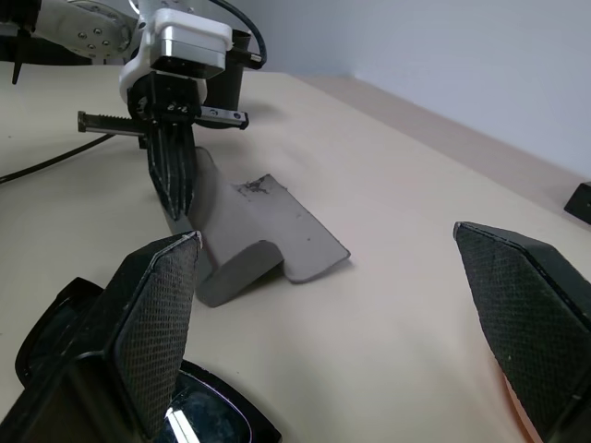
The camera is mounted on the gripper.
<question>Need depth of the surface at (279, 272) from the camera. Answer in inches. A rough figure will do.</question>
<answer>11 in</answer>
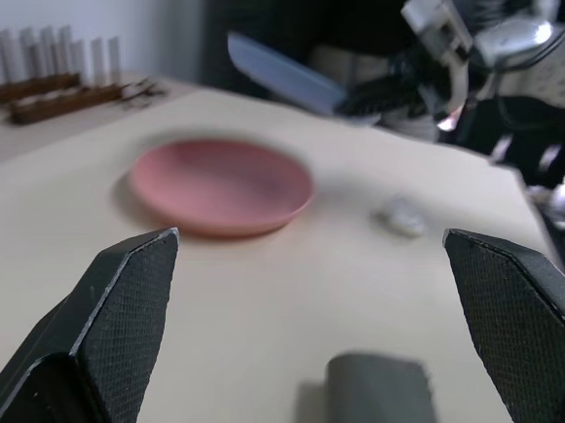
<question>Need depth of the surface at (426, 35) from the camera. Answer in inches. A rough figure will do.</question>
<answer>13 in</answer>
